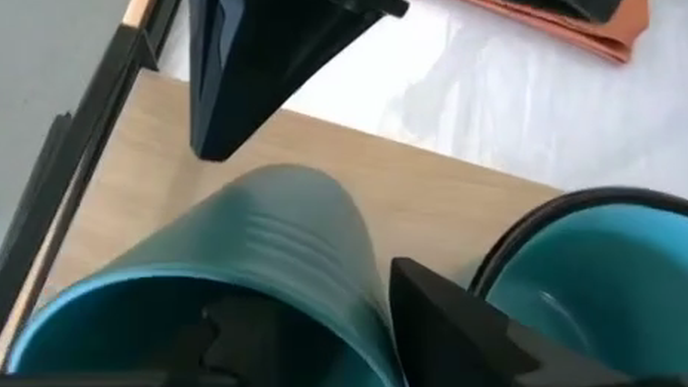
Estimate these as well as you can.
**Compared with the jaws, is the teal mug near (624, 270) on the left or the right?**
Right.

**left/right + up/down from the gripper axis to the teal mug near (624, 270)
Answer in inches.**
Right 4.3in; down 1.2in.

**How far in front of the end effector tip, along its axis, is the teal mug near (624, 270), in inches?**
2.2in.

